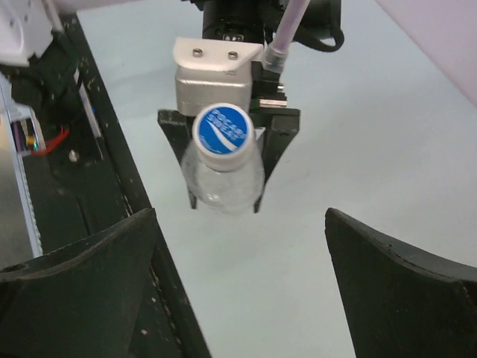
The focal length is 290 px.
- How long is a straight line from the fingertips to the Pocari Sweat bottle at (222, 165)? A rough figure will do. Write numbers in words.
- One inch.
